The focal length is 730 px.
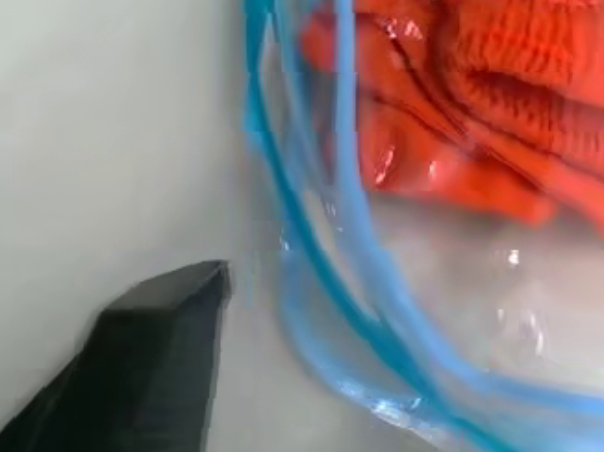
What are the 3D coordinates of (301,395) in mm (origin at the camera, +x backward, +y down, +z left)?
(-131, 30, 0)

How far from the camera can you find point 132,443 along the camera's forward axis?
65 millimetres

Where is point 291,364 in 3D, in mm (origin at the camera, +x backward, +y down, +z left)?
(-133, 25, 2)

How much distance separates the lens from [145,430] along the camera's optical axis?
0.068 meters

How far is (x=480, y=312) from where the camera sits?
139mm

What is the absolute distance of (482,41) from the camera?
136 mm

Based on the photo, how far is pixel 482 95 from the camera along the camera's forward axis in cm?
13.7

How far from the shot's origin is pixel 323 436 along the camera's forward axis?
0.421ft

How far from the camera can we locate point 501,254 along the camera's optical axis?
0.142 meters

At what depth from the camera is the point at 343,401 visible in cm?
13.2

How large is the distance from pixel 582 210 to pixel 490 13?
1.69 inches

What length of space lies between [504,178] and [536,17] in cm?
3.1

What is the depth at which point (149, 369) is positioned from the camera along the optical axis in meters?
0.071

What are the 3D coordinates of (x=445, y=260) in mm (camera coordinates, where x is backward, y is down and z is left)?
(-141, 7, -28)

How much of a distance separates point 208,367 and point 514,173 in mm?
77
